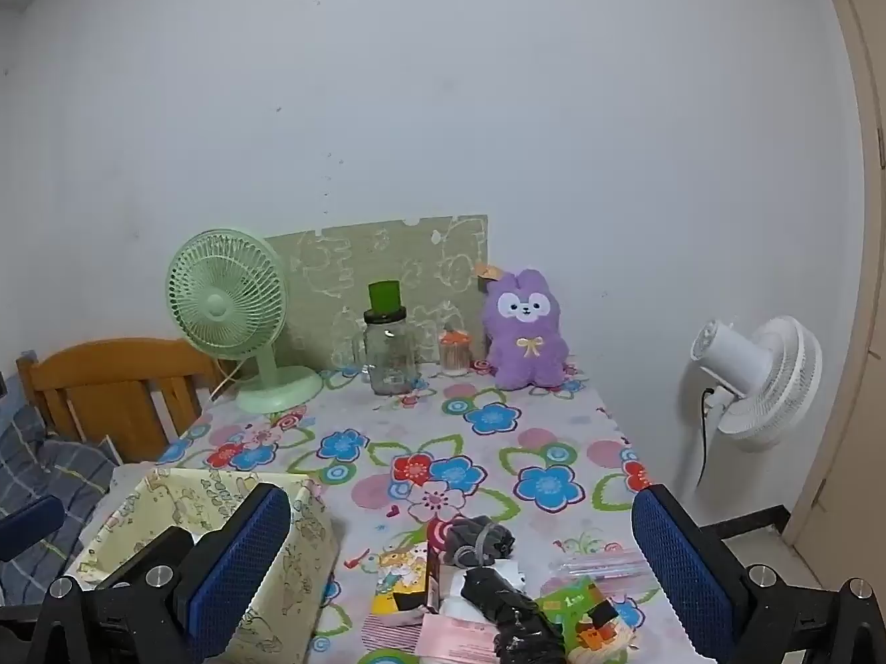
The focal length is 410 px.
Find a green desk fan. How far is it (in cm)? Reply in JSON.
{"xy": [225, 285], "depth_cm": 52.7}
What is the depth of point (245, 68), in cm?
56.6
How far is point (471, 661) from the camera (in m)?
0.232
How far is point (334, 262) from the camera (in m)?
0.749
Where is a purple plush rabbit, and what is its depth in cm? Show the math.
Pixel: (521, 312)
Opposite edges: (488, 335), (558, 326)
Size in the image = sqrt((558 - 488)**2 + (335 - 326)**2) = 71 px
Real size ~ 12.1 cm
Distance = focal length * real size / size in the image = 410 * 12.1 / 71 = 69.9 cm
